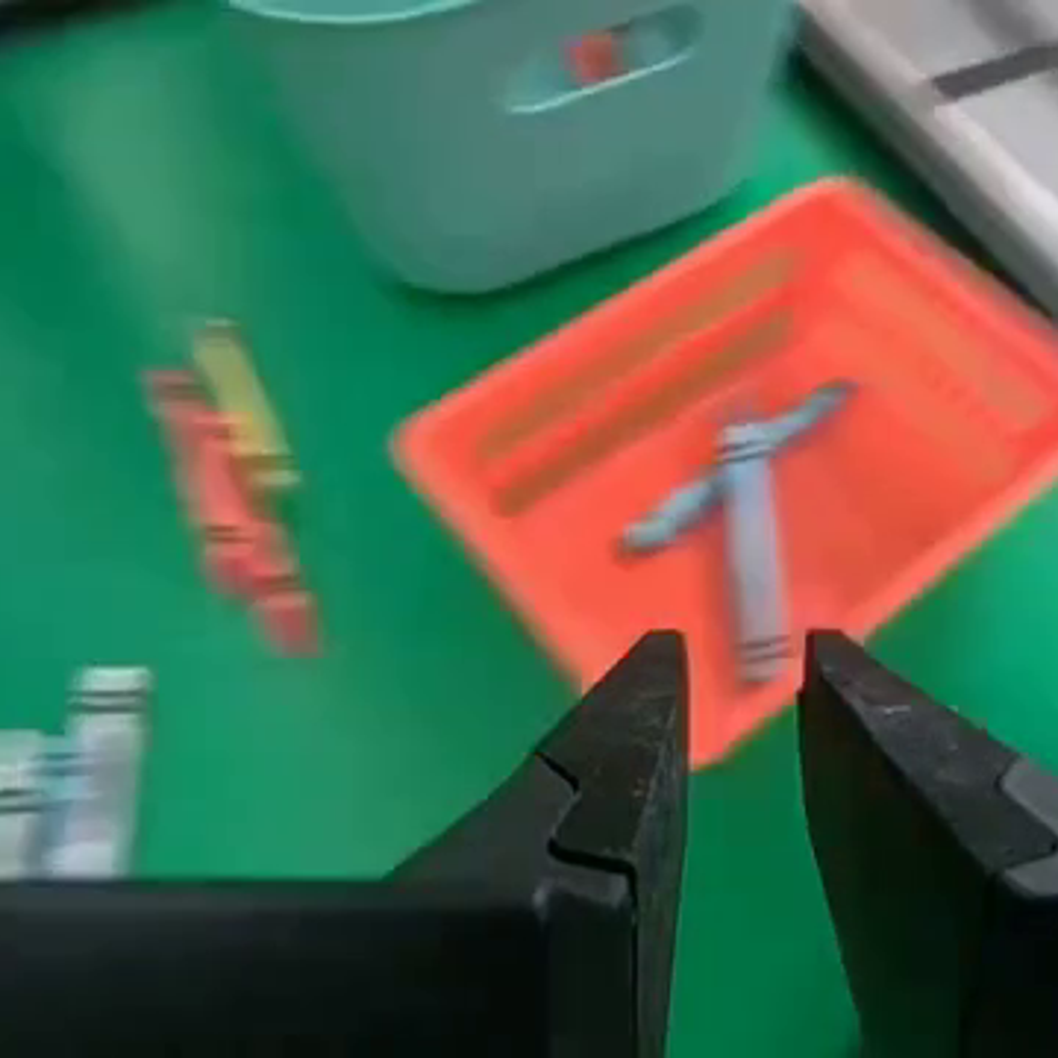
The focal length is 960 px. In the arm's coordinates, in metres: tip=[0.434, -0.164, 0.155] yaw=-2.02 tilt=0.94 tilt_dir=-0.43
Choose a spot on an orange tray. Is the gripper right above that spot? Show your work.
Orange tray: pixel (824, 295)
Spot straight below the gripper: (734, 933)
Error right in the picture ≈ 0.035 m
Error up in the picture ≈ 0.182 m
Picture right, in the arm's axes = (cos(yaw), sin(yaw)) = (cos(-2.02), sin(-2.02)) = (-0.434, -0.901)
Picture up, in the arm's axes = (-sin(yaw), cos(yaw)) = (0.901, -0.434)
Move = error right × picture right + error up × picture up = 0.035 × (-0.434, -0.901) + 0.182 × (0.901, -0.434) = (0.149, -0.111) m
Target = tip + move = (0.434, -0.164) + (0.149, -0.111) = (0.583, -0.275) m
Distance to move = √(0.149² + (-0.111)²) = 0.186 m
Lined up (within 0.02 m)? 0.186 ≥ 0.02, so no
